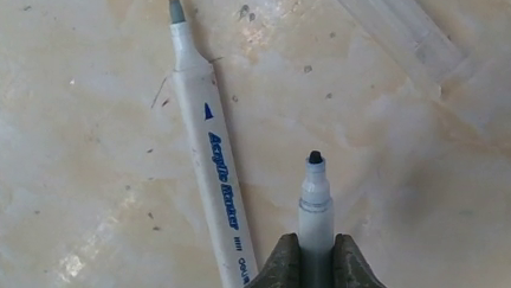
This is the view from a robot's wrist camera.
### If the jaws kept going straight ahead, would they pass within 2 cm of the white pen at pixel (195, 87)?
No.

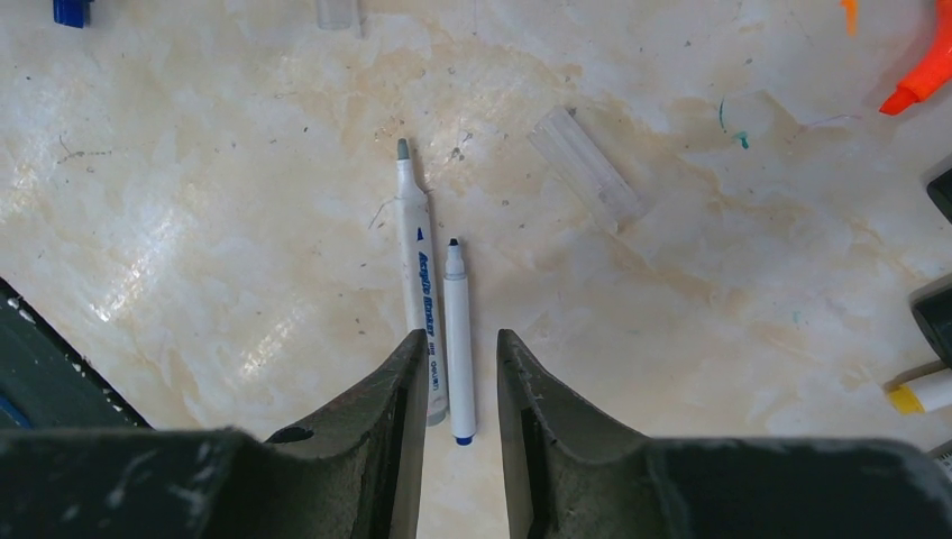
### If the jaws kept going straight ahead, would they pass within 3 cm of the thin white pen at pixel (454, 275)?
Yes.

